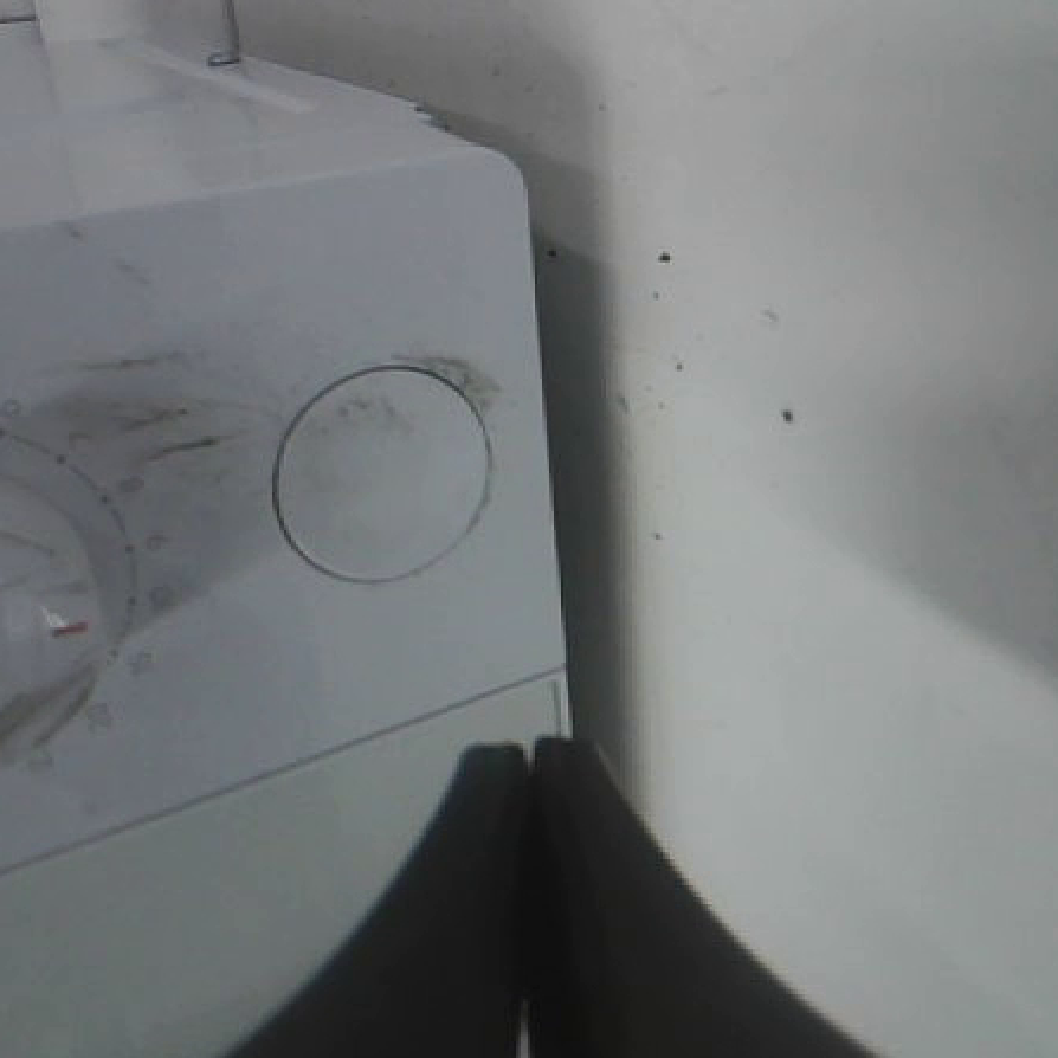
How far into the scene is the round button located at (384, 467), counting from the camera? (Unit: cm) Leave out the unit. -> 18.1
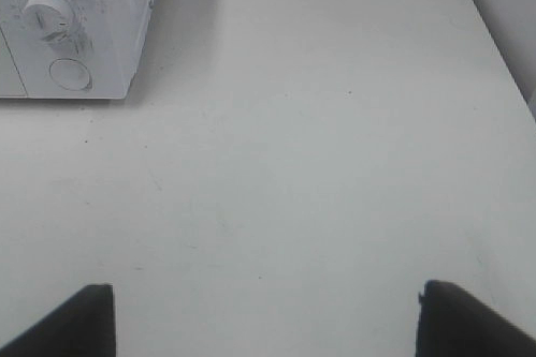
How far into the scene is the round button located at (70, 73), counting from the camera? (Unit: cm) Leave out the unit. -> 49.1
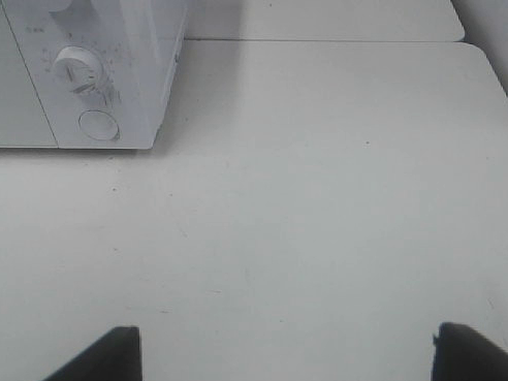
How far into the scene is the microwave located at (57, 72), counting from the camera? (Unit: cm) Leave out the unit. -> 43.2
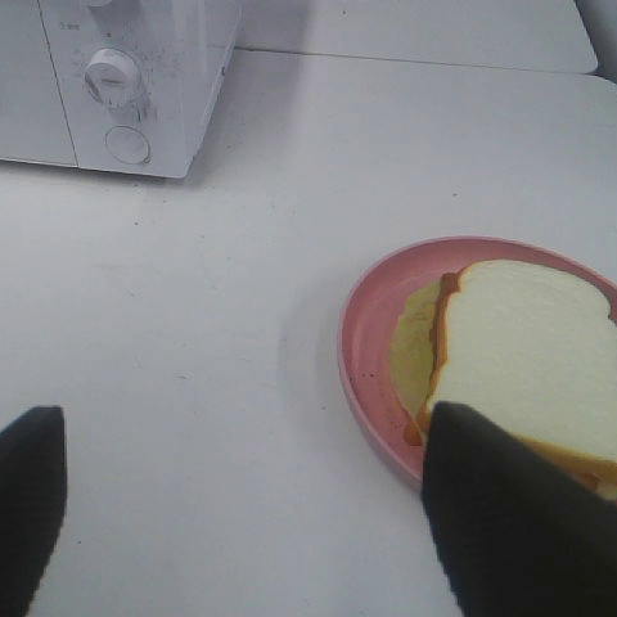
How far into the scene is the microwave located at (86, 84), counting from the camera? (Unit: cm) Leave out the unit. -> 45.7
